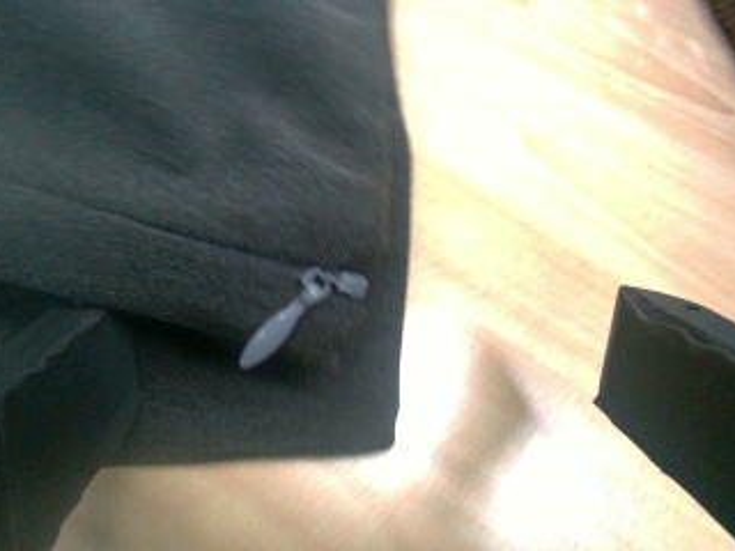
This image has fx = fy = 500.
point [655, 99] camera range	16 centimetres.
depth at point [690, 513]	11 centimetres.
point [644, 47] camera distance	17 centimetres.
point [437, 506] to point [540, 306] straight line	5 centimetres.
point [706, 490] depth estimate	7 centimetres.
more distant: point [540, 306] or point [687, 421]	Point [540, 306].
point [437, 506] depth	10 centimetres.
